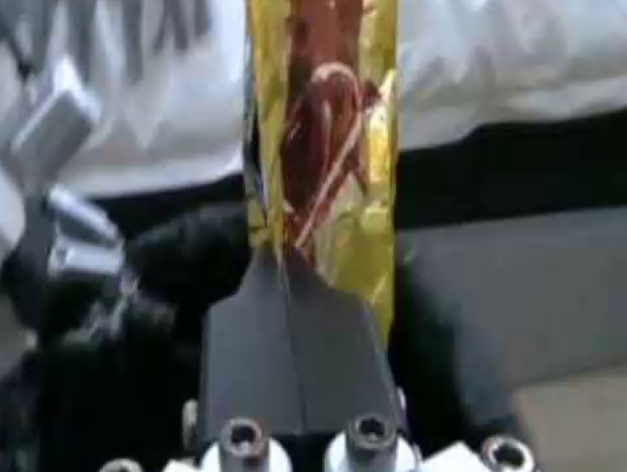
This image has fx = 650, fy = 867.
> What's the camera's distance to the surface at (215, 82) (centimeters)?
66.3 cm
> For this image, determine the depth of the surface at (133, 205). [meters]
0.745 m
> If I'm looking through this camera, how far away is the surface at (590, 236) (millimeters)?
910 mm
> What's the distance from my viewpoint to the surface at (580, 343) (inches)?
37.4 in
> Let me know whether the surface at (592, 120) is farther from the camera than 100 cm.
no
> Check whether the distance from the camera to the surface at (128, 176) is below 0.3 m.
no
